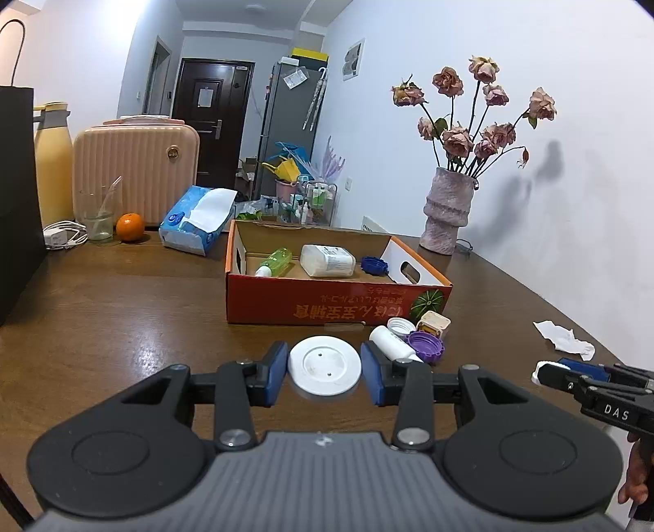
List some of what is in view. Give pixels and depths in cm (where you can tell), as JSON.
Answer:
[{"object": "brown table", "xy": [123, 311], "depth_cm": 34.2}, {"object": "green bottle", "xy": [275, 262], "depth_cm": 50.5}, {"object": "blue cap", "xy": [374, 265], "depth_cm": 61.5}, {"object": "pink suitcase", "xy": [135, 172], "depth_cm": 54.0}, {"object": "red cardboard box", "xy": [327, 305], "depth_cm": 39.8}, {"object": "glass", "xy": [97, 217]}]

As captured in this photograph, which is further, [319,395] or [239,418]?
[319,395]

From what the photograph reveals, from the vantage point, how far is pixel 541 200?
0.694 meters

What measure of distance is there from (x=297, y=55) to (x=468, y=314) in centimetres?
330.6

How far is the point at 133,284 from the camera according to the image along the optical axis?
404 mm

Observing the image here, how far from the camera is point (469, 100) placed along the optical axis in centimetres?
94.9

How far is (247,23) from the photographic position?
10.698 ft

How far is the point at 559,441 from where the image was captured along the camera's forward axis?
0.046 meters

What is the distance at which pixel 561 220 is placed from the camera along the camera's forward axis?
0.633m

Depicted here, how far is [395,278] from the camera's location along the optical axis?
589mm

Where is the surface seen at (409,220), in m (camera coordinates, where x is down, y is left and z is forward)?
(-0.251, -0.401, 1.415)

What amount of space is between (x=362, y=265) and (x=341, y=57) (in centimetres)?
269.1

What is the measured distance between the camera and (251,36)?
354.1 centimetres

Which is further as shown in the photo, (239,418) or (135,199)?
(135,199)

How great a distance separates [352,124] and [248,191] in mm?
2085

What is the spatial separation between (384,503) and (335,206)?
2376mm

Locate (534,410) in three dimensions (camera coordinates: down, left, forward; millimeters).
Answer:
(35, -54, 59)

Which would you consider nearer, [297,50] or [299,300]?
[299,300]
